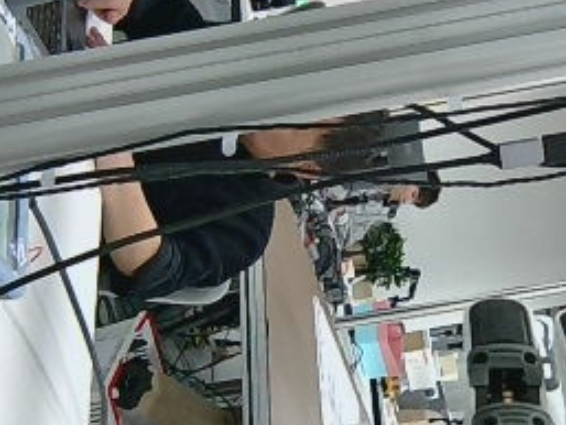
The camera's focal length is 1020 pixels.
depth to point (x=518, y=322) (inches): 10.0
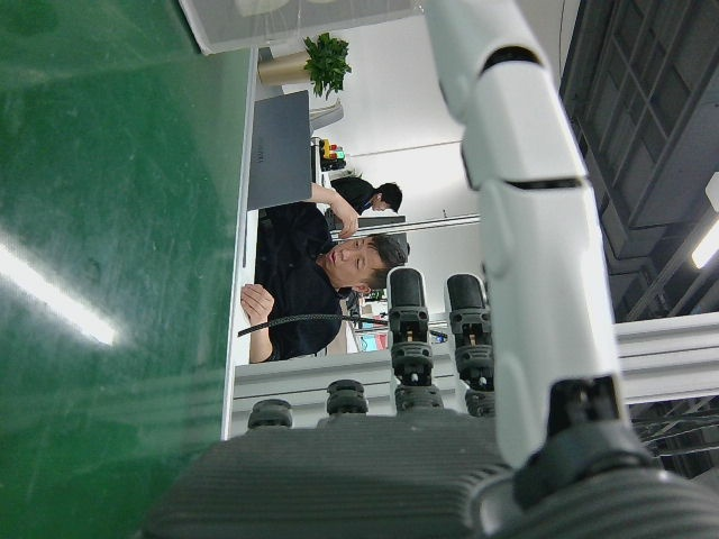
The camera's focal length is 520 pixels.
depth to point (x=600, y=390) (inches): 3.3
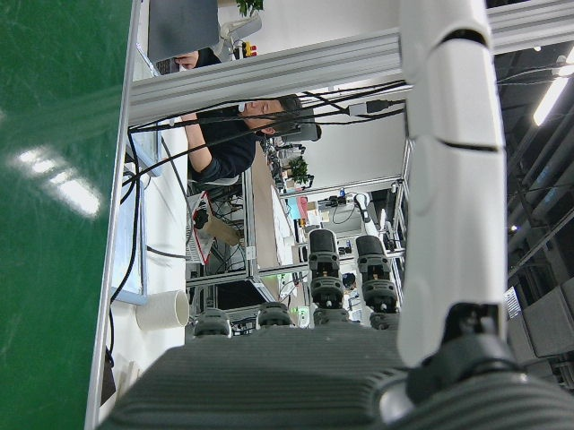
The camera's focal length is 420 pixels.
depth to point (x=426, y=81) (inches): 4.8
